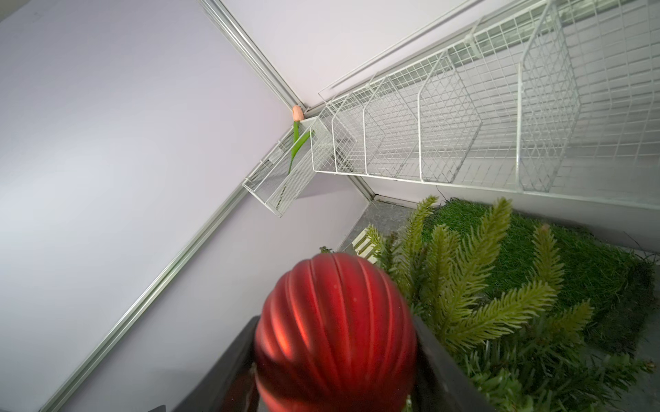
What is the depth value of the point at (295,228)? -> 80.4 centimetres
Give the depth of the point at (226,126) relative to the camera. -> 67.6 centimetres
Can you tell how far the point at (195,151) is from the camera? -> 64.8 centimetres
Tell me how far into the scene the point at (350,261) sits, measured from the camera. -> 7.9 centimetres
